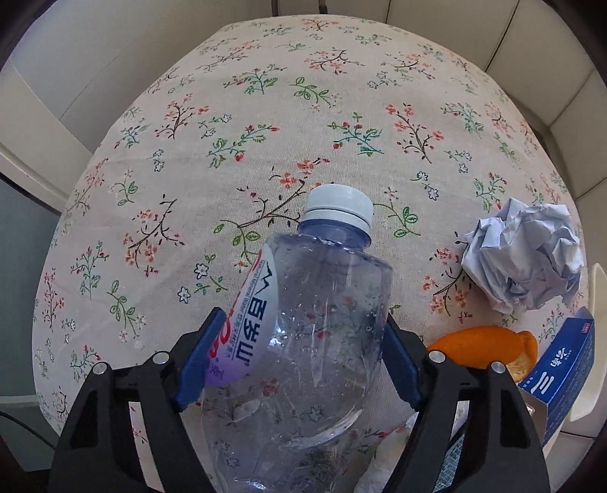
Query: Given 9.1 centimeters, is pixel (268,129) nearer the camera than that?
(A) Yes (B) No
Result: (B)
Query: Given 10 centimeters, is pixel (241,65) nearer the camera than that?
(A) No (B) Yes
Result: (A)
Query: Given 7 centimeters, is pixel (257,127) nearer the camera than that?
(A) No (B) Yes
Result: (A)
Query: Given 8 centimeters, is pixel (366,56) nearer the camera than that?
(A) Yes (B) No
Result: (B)
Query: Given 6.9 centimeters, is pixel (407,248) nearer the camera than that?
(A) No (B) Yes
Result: (A)
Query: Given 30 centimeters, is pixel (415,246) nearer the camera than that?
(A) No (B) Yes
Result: (B)
